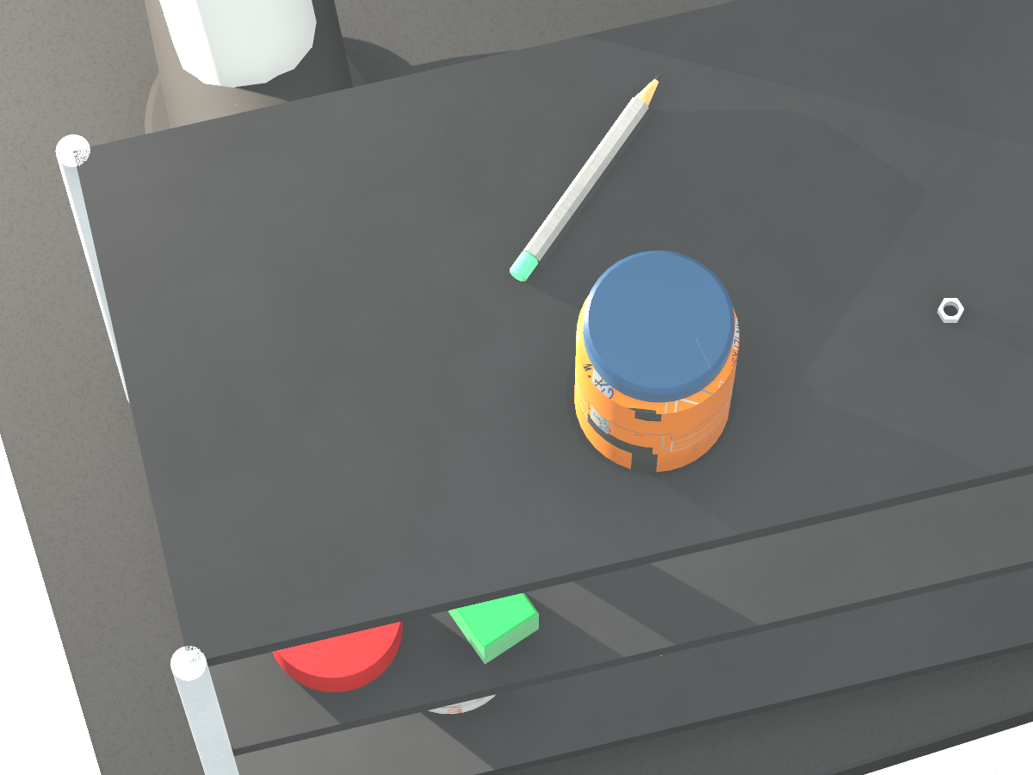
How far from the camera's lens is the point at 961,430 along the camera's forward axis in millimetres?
1872

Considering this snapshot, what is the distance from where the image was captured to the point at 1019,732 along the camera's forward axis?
2.88 meters

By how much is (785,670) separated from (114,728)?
1.090 feet

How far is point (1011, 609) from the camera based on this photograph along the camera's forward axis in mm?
2194

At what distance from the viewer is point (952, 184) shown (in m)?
1.91

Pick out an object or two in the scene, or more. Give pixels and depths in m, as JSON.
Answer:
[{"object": "pencil", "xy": [583, 182], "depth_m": 1.898}, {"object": "nut", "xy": [954, 303], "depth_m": 1.885}]

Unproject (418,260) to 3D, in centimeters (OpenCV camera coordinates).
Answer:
(-4.2, -5.4, 189.6)

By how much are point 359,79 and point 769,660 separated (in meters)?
0.36

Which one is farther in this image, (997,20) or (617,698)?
(617,698)

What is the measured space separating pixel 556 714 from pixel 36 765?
2.534 feet

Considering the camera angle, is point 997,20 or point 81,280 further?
point 81,280

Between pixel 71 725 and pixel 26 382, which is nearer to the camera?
pixel 26 382

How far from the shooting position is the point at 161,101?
2254 mm

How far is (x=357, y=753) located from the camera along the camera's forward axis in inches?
85.57

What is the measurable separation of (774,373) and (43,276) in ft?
1.71

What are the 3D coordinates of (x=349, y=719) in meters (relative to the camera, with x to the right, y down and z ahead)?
(-0.075, 0.150, 2.007)

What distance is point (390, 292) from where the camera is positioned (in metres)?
1.89

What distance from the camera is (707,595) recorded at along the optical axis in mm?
2024
